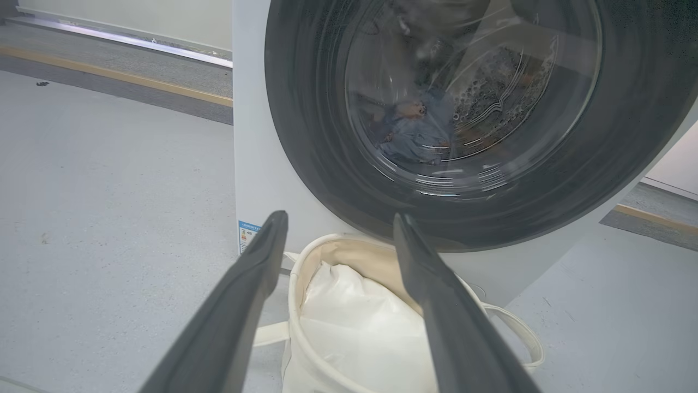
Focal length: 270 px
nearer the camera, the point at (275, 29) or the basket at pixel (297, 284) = point at (275, 29)
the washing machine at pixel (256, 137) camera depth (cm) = 42.6
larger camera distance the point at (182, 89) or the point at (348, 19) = point at (182, 89)
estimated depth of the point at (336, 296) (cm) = 50.3
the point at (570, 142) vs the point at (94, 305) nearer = point at (570, 142)
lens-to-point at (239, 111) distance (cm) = 40.8
